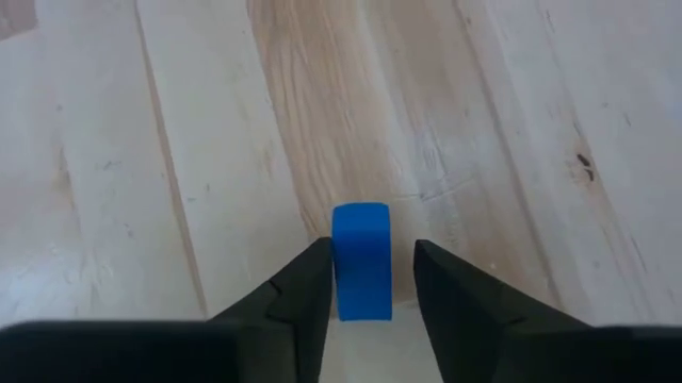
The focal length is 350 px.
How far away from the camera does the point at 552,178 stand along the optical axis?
12.0cm

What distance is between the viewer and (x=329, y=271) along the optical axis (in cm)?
9.7

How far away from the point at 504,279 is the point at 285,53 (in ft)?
0.379

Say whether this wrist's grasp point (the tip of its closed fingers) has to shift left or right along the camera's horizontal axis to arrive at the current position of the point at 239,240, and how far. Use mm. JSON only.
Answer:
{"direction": "left", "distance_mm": 49}

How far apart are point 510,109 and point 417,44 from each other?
4.2cm

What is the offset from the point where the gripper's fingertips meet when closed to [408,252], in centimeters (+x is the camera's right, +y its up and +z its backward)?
(1.3, -0.3, -1.4)

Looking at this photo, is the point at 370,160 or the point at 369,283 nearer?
the point at 369,283

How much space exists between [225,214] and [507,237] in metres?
0.103

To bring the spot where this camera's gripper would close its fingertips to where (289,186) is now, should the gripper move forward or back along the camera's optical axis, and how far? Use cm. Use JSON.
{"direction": "forward", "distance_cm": 2.0}

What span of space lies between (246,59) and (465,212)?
0.101m

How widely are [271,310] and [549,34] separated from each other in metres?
0.133

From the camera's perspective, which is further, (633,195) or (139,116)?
(139,116)

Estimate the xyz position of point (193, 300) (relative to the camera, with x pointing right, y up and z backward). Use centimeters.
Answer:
(-5.6, -4.1, -13.0)

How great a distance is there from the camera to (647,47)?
121mm

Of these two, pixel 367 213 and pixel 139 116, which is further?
pixel 139 116

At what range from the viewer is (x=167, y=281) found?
0.131 metres

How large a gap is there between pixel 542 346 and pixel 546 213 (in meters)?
0.085

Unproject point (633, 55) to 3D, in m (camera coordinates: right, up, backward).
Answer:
(0.102, 0.048, -0.121)

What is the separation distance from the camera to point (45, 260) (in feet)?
0.449

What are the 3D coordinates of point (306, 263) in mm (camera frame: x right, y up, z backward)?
(-9, -17, -84)

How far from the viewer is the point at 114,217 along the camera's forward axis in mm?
135

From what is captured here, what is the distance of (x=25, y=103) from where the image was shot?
0.143m

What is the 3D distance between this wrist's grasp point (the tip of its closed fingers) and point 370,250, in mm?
7

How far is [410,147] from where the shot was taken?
126mm

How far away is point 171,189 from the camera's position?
134mm
